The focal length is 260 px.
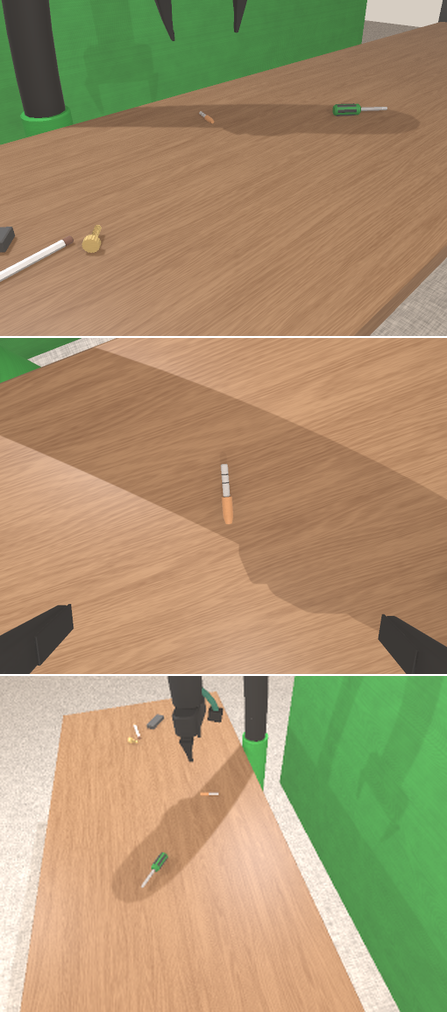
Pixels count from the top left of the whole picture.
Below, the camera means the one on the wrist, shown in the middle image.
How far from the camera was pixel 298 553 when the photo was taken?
25.3 cm

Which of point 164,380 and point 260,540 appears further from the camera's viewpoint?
point 260,540

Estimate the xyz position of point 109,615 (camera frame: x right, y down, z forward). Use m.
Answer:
(-0.117, 0.112, 0.262)

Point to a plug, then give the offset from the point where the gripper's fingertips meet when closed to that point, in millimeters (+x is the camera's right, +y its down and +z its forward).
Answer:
[227, 496], offset (2, -49, 146)

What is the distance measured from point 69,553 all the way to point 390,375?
34.1 cm

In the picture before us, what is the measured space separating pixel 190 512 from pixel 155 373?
12.6 cm

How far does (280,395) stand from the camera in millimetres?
228

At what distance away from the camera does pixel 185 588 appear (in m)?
0.258

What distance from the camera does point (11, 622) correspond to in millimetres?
261

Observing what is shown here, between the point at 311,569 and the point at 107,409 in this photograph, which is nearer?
the point at 107,409

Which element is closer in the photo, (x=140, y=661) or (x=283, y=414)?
(x=283, y=414)

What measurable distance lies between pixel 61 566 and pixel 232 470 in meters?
0.192

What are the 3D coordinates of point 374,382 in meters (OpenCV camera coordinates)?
(0.135, -0.109, 0.227)

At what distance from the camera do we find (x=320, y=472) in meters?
0.240

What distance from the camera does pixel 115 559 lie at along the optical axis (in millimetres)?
252

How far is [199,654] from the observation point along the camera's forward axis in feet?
0.888

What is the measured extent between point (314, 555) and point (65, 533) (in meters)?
0.243

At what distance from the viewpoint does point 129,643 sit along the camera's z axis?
0.878 feet
